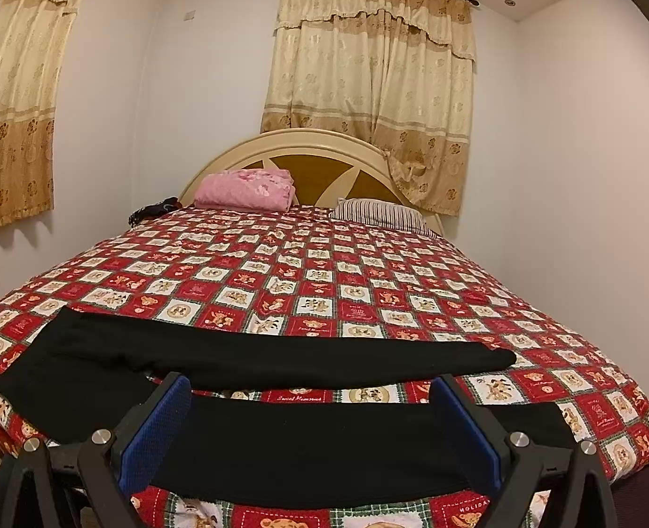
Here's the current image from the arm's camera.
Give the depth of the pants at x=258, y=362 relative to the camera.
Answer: It's roughly 37.1 centimeters from the lens.
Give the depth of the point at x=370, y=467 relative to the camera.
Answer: It's roughly 22.2 centimeters from the lens.
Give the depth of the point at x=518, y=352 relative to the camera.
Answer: It's roughly 45.2 centimeters from the lens.
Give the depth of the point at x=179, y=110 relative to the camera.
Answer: It's roughly 180.9 centimeters from the lens.
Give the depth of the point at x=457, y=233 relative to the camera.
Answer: It's roughly 202.3 centimeters from the lens.
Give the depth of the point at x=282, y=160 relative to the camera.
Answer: It's roughly 188.3 centimeters from the lens.
